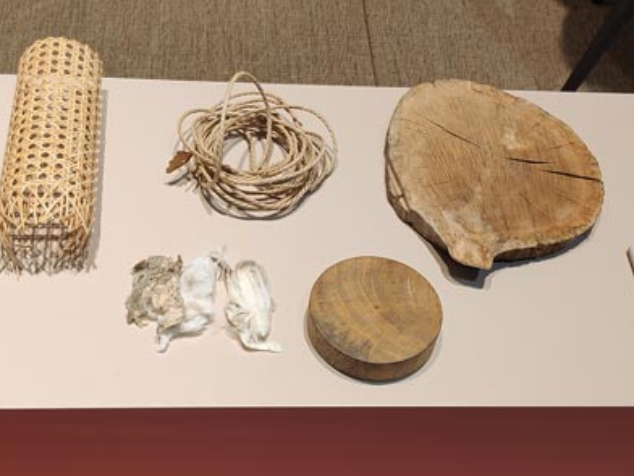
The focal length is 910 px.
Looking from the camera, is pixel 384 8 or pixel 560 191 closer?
pixel 560 191

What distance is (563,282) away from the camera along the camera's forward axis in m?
1.24

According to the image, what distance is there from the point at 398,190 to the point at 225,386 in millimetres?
376

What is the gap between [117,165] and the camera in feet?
4.26

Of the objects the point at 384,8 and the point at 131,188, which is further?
the point at 384,8

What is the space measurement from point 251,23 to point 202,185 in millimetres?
1393

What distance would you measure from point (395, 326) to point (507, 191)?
0.29 meters

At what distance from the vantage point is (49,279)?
116cm

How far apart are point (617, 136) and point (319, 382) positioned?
2.19 ft

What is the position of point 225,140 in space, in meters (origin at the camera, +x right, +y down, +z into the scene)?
(-0.13, -0.14, 1.33)

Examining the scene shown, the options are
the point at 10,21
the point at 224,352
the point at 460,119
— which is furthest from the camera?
the point at 10,21

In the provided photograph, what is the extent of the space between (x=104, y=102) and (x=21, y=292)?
362mm

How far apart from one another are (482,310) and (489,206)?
0.14m

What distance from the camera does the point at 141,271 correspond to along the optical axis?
3.80ft

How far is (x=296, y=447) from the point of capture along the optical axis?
1137mm

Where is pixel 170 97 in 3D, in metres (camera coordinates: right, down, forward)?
(-0.22, -0.21, 1.39)

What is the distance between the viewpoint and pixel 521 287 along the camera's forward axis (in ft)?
4.03

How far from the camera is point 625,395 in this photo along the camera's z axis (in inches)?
44.5

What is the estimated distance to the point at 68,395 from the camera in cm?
105

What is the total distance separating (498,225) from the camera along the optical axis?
4.00 feet

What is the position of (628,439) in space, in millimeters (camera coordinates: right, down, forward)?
(412, 267, 1192)

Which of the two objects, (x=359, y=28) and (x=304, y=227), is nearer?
(x=304, y=227)

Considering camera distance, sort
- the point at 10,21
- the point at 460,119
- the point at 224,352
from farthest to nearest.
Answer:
the point at 10,21 → the point at 460,119 → the point at 224,352
